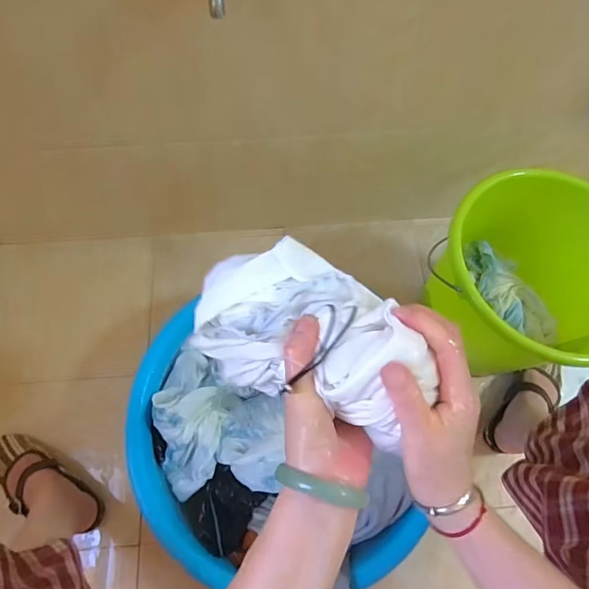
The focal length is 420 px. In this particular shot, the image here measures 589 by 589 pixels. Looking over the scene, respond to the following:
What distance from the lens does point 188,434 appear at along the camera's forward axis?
0.65 meters

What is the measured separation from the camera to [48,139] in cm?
68.1

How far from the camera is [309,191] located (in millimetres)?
869

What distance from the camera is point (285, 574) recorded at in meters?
0.26

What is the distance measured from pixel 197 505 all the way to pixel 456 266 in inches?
20.62

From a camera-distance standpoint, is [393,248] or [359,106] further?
[393,248]

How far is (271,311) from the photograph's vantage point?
1.065 feet

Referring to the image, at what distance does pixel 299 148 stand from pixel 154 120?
0.26 metres

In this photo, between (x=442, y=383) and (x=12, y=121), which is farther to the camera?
(x=12, y=121)

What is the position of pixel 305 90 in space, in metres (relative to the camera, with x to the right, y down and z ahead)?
(0.017, -0.320, 0.662)

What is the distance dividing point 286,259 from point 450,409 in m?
0.16

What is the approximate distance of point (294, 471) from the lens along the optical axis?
28.3 cm

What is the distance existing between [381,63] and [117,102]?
0.41 m

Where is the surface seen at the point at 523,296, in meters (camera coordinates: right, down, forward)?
(0.433, 0.004, 0.798)

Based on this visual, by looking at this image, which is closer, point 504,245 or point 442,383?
point 442,383

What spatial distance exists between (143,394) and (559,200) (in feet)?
2.46

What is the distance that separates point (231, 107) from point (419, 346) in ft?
1.89

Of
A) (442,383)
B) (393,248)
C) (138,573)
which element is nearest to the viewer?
(442,383)

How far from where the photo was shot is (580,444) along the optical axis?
507mm

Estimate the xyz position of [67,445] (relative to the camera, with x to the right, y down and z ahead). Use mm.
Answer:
(-433, 288, 804)

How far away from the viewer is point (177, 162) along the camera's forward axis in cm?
79.9

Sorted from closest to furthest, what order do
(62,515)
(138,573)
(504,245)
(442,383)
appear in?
(442,383) < (62,515) < (138,573) < (504,245)

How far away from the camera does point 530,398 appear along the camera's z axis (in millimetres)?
762
